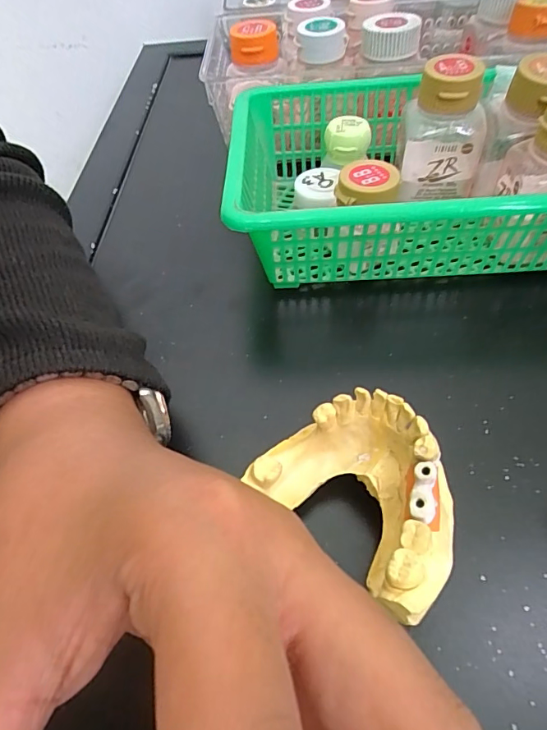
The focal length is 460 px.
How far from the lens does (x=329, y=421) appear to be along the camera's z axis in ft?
0.54

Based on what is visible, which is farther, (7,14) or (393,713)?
(7,14)

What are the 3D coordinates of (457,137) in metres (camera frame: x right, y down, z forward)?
(0.094, -0.117, 0.234)

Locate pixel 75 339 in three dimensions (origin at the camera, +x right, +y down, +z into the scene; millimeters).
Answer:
(-62, -8, 143)

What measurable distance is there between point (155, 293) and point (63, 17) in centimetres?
42.8

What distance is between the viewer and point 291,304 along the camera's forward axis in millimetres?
253

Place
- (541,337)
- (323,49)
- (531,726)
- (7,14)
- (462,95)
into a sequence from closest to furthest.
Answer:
(531,726), (462,95), (541,337), (323,49), (7,14)

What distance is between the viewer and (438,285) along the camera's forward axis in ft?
0.80

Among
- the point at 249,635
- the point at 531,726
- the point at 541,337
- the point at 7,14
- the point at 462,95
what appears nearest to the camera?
the point at 249,635

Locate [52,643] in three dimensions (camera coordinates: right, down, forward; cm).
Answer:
(-4.0, 5.0, 8.3)

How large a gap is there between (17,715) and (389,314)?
22.1cm

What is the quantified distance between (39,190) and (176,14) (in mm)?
487

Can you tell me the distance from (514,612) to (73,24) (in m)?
0.63

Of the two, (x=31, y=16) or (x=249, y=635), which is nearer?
(x=249, y=635)

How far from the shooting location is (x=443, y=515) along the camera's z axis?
15.0 centimetres

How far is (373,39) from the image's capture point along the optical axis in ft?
0.92

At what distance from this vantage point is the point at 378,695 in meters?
0.07

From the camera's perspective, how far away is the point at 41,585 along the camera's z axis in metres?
0.09

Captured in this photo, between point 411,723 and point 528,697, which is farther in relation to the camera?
point 528,697

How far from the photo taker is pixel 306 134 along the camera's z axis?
0.30 metres

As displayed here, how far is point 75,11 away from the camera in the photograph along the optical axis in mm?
481

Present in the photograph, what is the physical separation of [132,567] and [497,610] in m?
0.13
